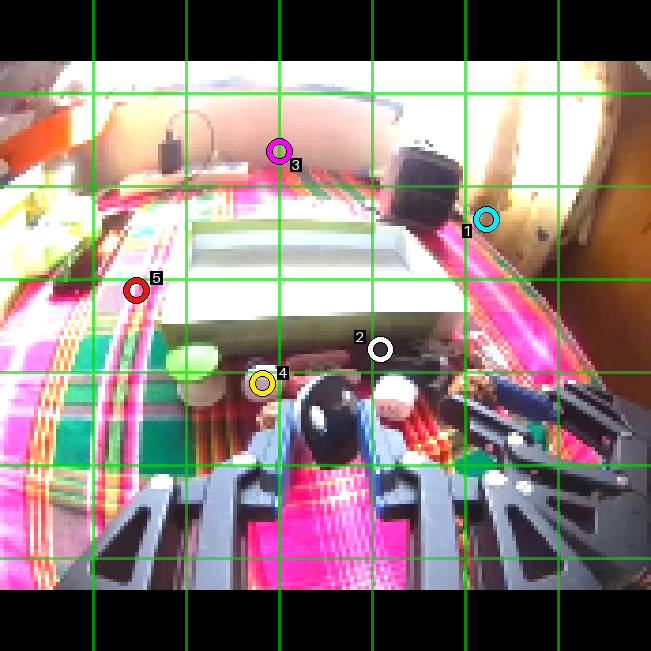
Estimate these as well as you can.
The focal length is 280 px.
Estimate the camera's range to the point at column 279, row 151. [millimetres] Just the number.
534

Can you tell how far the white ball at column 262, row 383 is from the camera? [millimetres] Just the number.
155

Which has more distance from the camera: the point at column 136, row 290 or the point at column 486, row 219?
point at column 486, row 219

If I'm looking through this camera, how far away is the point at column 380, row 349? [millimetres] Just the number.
191

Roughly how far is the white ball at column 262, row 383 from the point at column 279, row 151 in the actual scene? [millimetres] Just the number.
578

